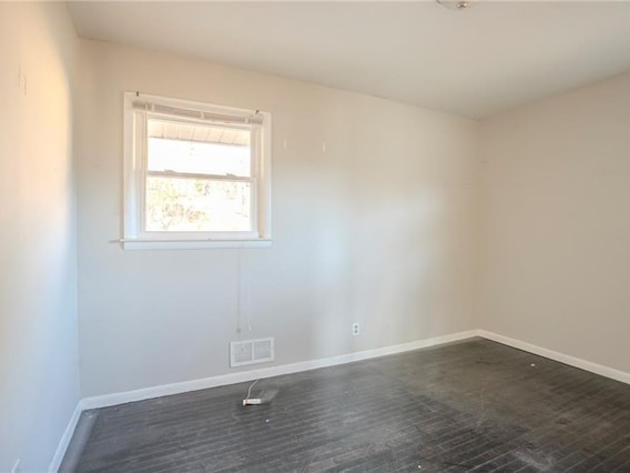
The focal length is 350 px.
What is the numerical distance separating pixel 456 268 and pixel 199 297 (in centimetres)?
286

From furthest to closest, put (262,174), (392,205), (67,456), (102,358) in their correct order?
(392,205), (262,174), (102,358), (67,456)

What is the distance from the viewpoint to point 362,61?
2766 millimetres

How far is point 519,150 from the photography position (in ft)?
12.2

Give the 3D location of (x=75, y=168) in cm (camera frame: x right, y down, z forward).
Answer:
(-161, -46, 245)

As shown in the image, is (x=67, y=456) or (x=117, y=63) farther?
(x=117, y=63)

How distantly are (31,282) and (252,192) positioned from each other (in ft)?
5.56

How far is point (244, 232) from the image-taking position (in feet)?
9.92

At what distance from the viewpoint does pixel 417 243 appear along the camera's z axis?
3.82m

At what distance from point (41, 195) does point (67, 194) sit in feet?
1.68

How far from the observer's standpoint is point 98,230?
2556 mm

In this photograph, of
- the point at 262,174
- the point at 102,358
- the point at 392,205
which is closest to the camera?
the point at 102,358

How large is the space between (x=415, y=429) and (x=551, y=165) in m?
2.84

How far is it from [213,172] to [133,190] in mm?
599

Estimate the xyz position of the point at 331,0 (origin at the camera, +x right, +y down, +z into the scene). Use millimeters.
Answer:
(95, -1363, 2039)

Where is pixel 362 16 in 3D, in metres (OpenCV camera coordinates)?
(0.29, -1.37, 2.18)

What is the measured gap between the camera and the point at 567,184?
329 centimetres

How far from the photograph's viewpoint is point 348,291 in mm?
3433

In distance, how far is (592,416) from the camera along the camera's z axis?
2.35 m

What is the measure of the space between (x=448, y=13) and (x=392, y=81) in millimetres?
1020

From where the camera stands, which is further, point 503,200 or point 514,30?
point 503,200

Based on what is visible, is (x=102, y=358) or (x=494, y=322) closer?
(x=102, y=358)

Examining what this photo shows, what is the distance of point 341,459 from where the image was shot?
6.43 feet
